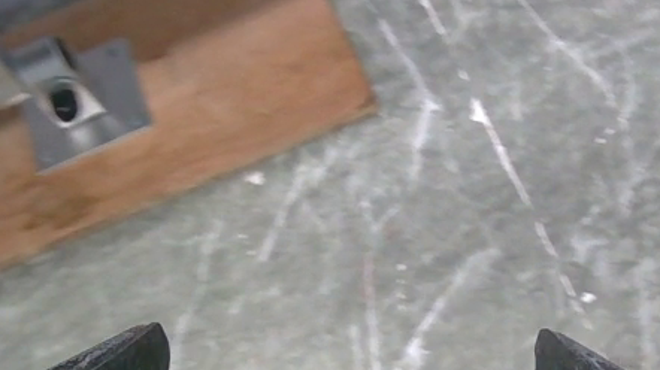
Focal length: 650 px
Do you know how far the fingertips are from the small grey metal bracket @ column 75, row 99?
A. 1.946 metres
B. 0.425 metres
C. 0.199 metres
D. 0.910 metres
B
